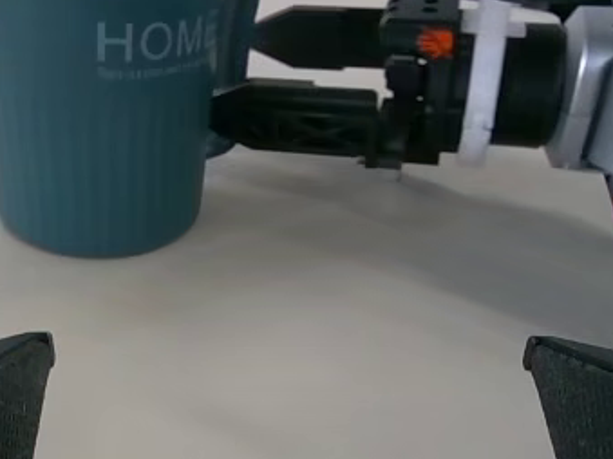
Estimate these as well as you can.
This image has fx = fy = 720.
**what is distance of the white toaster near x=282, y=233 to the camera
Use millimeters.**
I can't tell, because I don't see any white toaster.

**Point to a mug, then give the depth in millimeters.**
x=102, y=80, 199 millimeters

